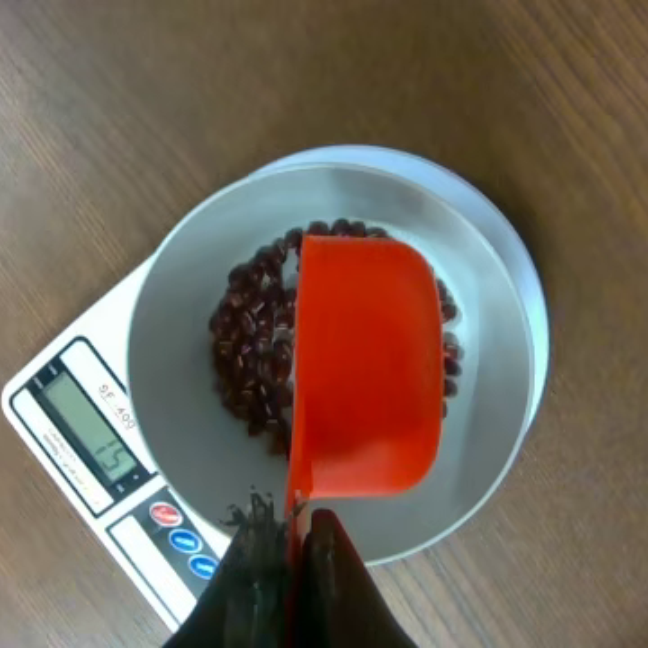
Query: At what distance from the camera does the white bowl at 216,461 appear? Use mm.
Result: 202 mm
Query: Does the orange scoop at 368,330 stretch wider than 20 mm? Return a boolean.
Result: true
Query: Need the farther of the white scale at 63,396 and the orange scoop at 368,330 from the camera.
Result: the white scale
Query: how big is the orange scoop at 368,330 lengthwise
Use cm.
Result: 5.3 cm
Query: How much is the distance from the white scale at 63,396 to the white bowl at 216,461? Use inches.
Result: 3.7 in
